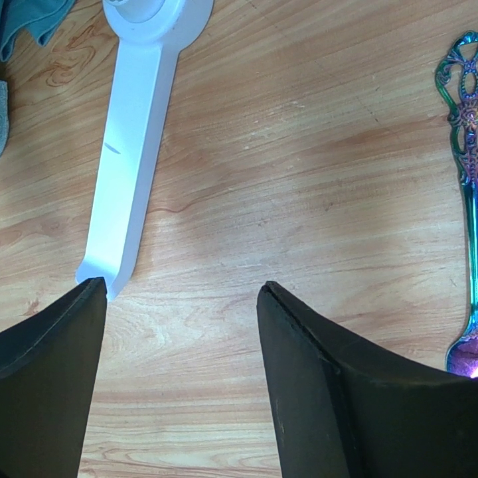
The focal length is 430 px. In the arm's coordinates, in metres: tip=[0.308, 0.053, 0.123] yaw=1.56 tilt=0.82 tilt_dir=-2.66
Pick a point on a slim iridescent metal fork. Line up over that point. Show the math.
Slim iridescent metal fork: at (472, 199)
Spot straight below the gripper: (269, 236)
Error right in the image ≈ 0.097 m
Error up in the image ≈ 0.025 m
Image right, in the arm's axes = (cos(yaw), sin(yaw)) = (cos(1.56), sin(1.56)) = (0.011, 1.000)
Image up, in the arm's axes = (-sin(yaw), cos(yaw)) = (-1.000, 0.011)
Move = error right × image right + error up × image up = 0.097 × (0.011, 1.000) + 0.025 × (-1.000, 0.011) = (-0.024, 0.097) m
New position = tip + move = (0.308, 0.053) + (-0.024, 0.097) = (0.284, 0.150) m
Distance to move = √((-0.024)² + 0.097²) = 0.100 m
Lined up to begin with (within 0.02 m)? 0.100 ≥ 0.02, so no
